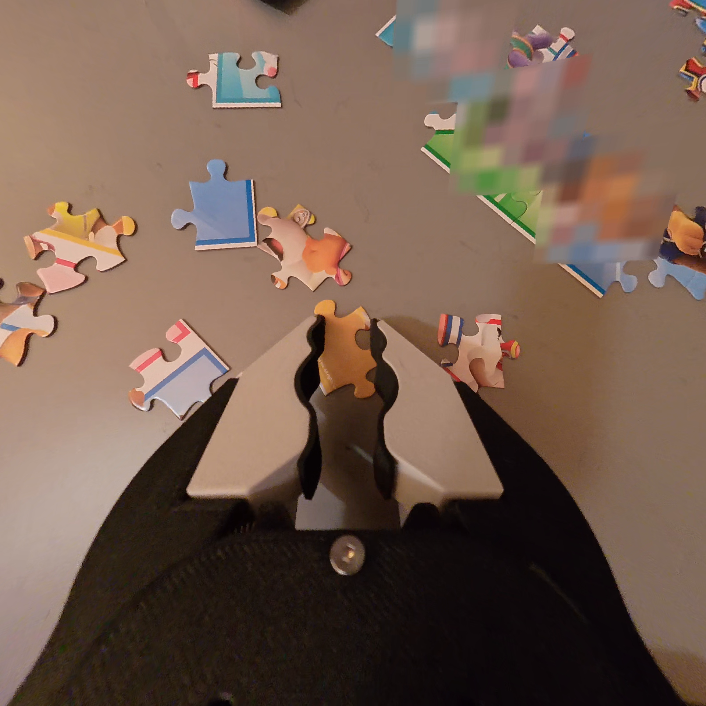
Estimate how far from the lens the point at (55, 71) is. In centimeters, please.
16.2 centimeters
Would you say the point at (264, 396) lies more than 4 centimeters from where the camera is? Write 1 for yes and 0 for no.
1
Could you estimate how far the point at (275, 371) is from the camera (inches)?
3.9 inches
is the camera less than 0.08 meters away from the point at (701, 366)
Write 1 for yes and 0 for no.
0
